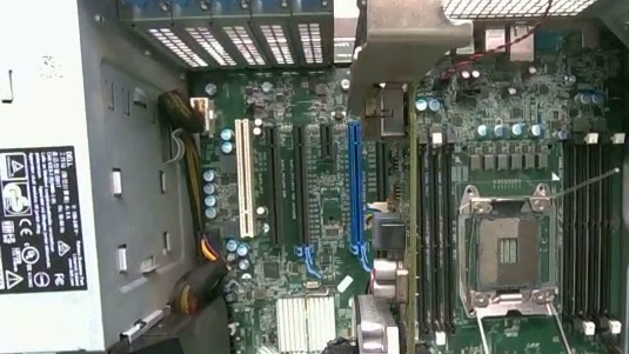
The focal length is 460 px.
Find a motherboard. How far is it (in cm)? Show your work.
Position in the image: (521, 138)
Opposite edges: (207, 224), (619, 224)
Size in the image = 619 - 207 = 412 px
Real size ~ 31.7 cm
Depth = focal length * real size / size in the image = 460 * 31.7 / 412 = 35.4 cm
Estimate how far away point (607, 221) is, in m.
0.355
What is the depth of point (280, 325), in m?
0.351
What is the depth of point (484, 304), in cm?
35.3
